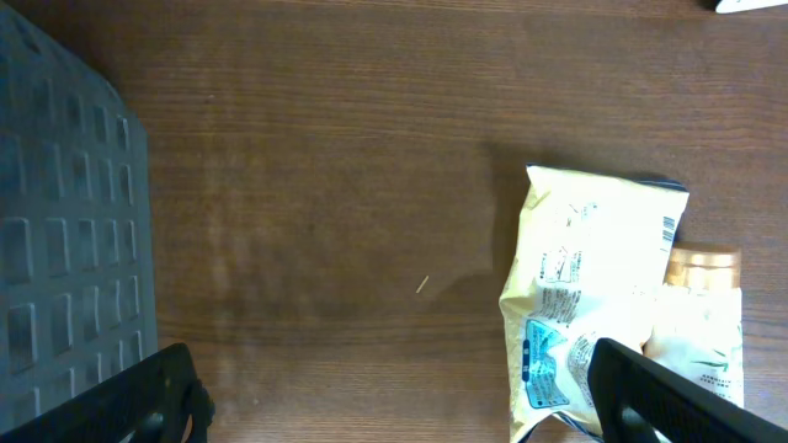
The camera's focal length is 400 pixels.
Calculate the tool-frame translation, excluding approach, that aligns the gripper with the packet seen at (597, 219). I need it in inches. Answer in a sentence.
To center the packet seen at (597, 219) on the tool axis, the gripper moves 5.8 in to the right and 2.1 in down.
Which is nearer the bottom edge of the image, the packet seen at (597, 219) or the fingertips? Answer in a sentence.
The fingertips are nearer the bottom of the image than the packet seen at (597, 219).
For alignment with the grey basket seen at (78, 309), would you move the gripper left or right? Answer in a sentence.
To bring the tool in line with the grey basket seen at (78, 309), nudge it left.
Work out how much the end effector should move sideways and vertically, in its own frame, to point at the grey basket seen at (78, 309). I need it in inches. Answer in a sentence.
To line the gripper up with the grey basket seen at (78, 309) in its own frame, it should move 6.8 in to the left and 2.6 in down.
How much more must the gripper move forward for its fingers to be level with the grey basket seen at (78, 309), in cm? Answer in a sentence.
For the fingertips to be even with the grey basket seen at (78, 309), the arm must advance 10.2 cm.
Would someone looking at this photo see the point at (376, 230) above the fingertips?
Yes.
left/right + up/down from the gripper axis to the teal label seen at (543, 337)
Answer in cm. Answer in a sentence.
The alignment correction needed for the teal label seen at (543, 337) in the gripper's own frame is 10.4 cm to the right and 12.4 cm down.
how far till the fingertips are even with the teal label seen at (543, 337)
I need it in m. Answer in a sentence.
Only counting the approach direction, the teal label seen at (543, 337) is forward of the fingertip plane by 0.146 m.
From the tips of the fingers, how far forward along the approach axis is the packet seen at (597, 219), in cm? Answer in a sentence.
In the gripper's forward direction, the gap from the tips to the packet seen at (597, 219) measures 19.3 cm.
